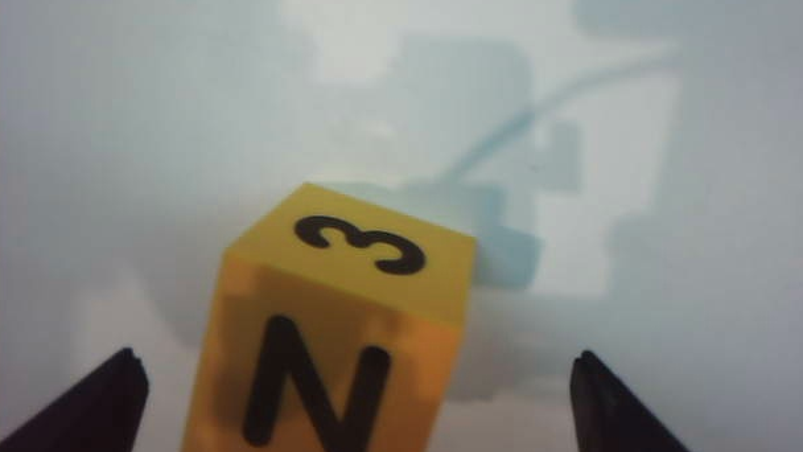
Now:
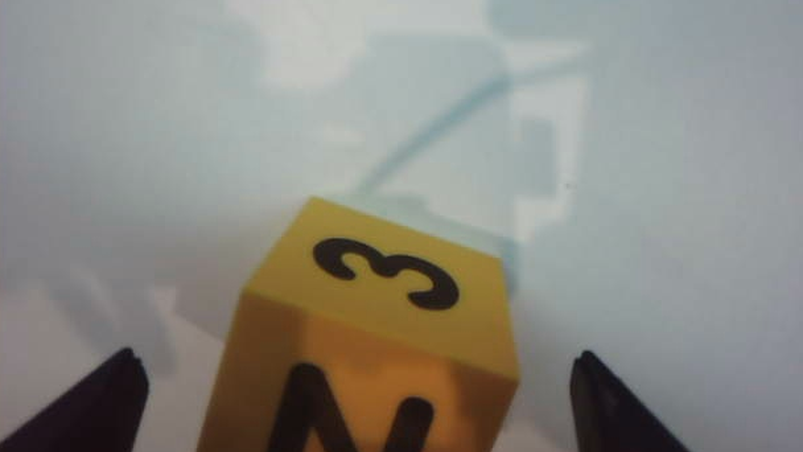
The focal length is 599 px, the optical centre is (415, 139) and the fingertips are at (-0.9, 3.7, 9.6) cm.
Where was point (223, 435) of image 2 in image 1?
[211, 381]
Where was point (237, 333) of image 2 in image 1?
[220, 289]
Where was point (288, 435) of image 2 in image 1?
[267, 382]
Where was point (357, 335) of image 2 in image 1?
[322, 290]
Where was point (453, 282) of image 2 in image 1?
[422, 253]
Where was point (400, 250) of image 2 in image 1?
[378, 227]
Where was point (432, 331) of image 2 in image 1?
[392, 290]
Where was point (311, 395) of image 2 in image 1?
[285, 344]
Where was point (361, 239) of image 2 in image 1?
[341, 217]
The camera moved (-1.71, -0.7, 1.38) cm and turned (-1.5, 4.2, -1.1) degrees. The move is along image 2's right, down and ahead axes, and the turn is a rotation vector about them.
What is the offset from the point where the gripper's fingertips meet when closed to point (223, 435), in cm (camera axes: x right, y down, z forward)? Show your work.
In image 1: (211, 381)
Lens distortion: small
With the camera's turn undone = (211, 381) rotated by (1.5, -4.2, 1.1) degrees = (158, 365)
Shift in y = 365 - 435 = -70 px
Pixels from centre = 365 - 139 = 226 px
Depth = (focal length × move down - pixels from centre × move ahead) / shift = (599 × (-0.7) - 226 × 1.38) / (-70) = (-419.3 - 311.88) / (-70) = -731.18 / (-70) = 10.4 cm
Right of the camera = (x - centre x) × depth / focal length = (223 - 415) × 10.4 / 599 = -3.3 cm
Down from the camera = (y - centre y) × depth / focal length = (435 - 139) × 10.4 / 599 = 5.1 cm
Offset = (right, down, depth) - fingertips = (-3.3, 5.1, 10.4) - (-0.9, 3.7, 9.6) = (-2.4, 1.4, 0.8) cm
Would closing now pinch that exact spot? maybe
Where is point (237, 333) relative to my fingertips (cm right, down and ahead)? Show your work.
In image 1: (220, 289)
Lens distortion: small
With the camera's turn undone = (220, 289) rotated by (1.5, -4.2, 1.1) degrees = (169, 272)
Shift in x = 169 - 237 = -68 px
Pixels from centre = 169 - 415 = -246 px
Depth = (focal length × move right - pixels from centre × move ahead) / shift = (599 × (-1.71) - (-246) × 1.38) / (-68) = (-1024.29 - (-339.48)) / (-68) = -684.81 / (-68) = 10.1 cm
Right of the camera = (x - centre x) × depth / focal length = (237 - 415) × 10.1 / 599 = -3.0 cm
Down from the camera = (y - centre y) × depth / focal length = (333 - 139) × 10.1 / 599 = 3.3 cm
Offset = (right, down, depth) - fingertips = (-3.0, 3.3, 10.1) - (-0.9, 3.7, 9.6) = (-2.1, -0.4, 0.5) cm
Would closing now pinch that exact spot? maybe
